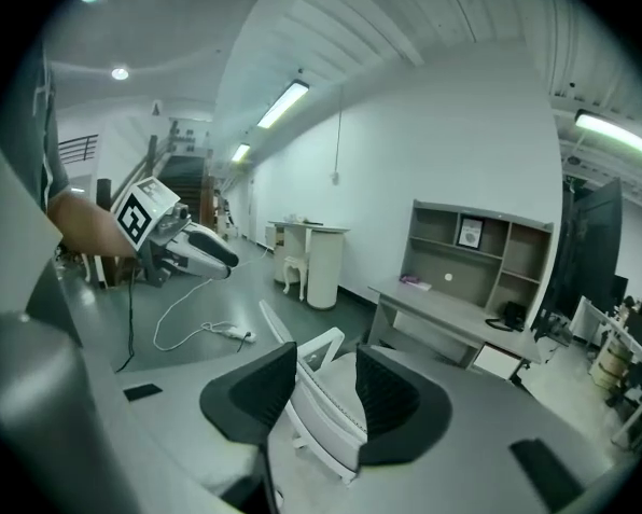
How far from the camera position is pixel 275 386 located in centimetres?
7.5

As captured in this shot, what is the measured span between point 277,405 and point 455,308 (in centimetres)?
107.4

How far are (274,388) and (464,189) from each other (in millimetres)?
1358

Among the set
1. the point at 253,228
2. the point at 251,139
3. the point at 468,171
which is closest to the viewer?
the point at 468,171

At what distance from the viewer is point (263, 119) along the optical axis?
190.3 centimetres

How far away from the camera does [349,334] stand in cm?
116.3

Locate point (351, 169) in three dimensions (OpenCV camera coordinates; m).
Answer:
(0.322, -0.938, 1.602)

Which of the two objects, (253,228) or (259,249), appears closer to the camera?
(259,249)

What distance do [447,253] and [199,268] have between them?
130.7cm

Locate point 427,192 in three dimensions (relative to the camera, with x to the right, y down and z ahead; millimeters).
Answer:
(796, -496, 1044)

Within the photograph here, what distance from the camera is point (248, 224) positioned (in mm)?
4978

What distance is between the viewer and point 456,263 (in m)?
0.914

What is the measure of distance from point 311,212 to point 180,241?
2107 millimetres

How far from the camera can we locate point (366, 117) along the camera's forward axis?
1.354 m

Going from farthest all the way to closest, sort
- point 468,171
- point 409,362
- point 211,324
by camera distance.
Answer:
1. point 211,324
2. point 468,171
3. point 409,362

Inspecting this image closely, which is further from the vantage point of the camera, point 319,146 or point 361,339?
point 319,146

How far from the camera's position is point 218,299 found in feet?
4.650

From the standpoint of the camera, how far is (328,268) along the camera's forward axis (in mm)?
1426

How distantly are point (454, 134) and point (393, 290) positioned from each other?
1.220 meters

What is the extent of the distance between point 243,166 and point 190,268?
18.796 feet

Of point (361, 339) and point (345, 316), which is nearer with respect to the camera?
point (361, 339)

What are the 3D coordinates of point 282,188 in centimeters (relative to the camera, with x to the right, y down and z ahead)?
(-72.3, -129.7, 288.9)

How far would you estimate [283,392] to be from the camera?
0.081 m
